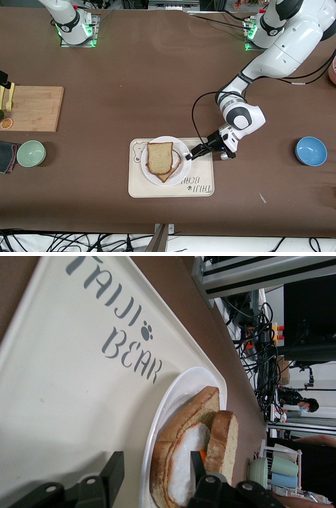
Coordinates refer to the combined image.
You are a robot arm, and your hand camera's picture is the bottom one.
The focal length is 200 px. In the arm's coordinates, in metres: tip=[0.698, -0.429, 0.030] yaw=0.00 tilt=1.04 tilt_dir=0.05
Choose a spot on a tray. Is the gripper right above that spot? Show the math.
Tray: at (64, 404)
Where the gripper would land: (127, 454)
Error right in the image ≈ -0.056 m
Error up in the image ≈ 0.052 m
Image right, in the arm's axes = (cos(yaw), sin(yaw)) = (cos(0.00), sin(0.00)) = (1.000, 0.000)
Image up, in the arm's axes = (-sin(yaw), cos(yaw)) = (0.000, 1.000)
Move = error right × image right + error up × image up = -0.056 × (1.000, 0.000) + 0.052 × (0.000, 1.000) = (-0.056, 0.052) m
New position = tip + move = (0.698, -0.429) + (-0.056, 0.052) = (0.642, -0.377) m
Distance to move = √((-0.056)² + 0.052²) = 0.076 m
Lined up (within 0.02 m)? 0.076 ≥ 0.02, so no
